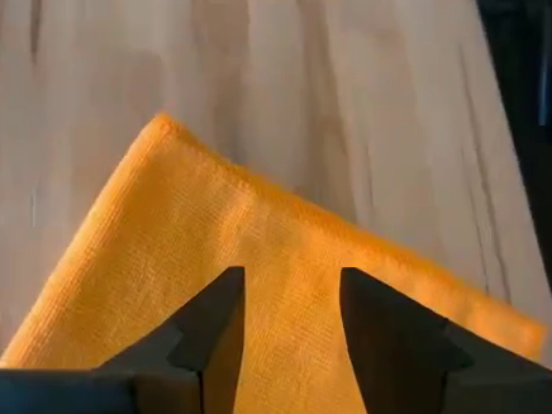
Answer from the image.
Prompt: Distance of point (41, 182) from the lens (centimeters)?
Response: 18.9 centimeters

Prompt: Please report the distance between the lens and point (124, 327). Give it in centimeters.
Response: 16.1 centimeters

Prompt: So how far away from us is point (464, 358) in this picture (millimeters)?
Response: 62 millimeters

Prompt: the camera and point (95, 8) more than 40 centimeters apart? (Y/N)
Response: N

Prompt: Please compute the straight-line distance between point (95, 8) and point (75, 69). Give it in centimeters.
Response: 3.9 centimeters

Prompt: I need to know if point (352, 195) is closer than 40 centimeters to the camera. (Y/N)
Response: Y

